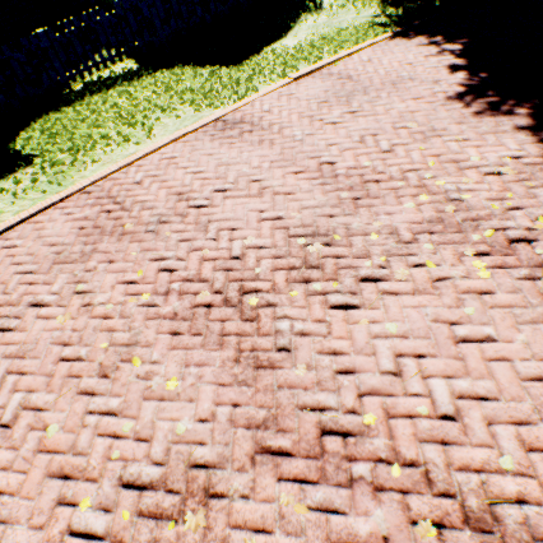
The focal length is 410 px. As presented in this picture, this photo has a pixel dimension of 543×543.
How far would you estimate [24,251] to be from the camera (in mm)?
5262

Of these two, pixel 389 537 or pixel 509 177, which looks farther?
pixel 509 177

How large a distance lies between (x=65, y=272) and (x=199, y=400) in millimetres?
2600

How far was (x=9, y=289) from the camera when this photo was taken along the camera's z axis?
478cm

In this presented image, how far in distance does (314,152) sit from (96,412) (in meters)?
4.30

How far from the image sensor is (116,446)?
10.7ft

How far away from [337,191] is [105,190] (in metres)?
3.47

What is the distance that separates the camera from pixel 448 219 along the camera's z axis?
4.46 meters

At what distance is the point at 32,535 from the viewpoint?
2.93 m

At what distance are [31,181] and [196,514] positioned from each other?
5.92m

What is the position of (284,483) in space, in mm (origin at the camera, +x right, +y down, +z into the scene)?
(81, 1447, 2921)

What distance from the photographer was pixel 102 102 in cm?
833

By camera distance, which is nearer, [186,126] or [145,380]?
[145,380]

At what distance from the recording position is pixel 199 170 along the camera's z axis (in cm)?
598

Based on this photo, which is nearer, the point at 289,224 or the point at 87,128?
the point at 289,224

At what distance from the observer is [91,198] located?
5.90 metres

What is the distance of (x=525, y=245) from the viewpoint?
13.3ft

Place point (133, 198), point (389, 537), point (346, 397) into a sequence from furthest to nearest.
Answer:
1. point (133, 198)
2. point (346, 397)
3. point (389, 537)

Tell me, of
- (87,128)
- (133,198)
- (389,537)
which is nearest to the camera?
(389,537)

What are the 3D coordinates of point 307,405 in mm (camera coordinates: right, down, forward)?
(270, 1028, 3264)

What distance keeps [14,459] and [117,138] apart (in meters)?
5.45

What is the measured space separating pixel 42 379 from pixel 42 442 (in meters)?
0.65

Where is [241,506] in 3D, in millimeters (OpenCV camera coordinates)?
(-214, 1578, 2865)
